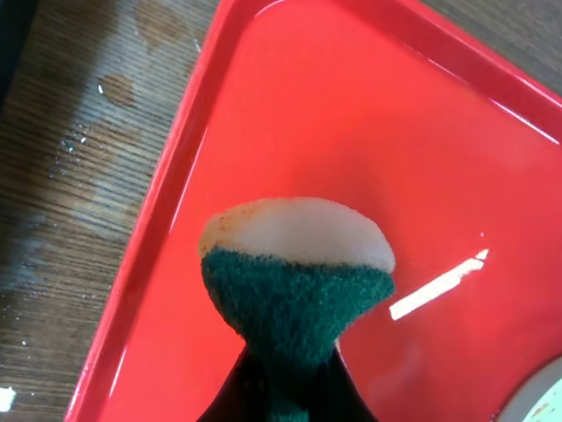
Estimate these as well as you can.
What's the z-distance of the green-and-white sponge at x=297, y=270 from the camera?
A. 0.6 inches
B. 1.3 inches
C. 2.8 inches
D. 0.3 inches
C

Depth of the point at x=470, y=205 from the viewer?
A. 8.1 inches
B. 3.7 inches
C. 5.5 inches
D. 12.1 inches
A

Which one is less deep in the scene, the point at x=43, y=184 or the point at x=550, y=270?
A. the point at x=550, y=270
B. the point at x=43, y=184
B

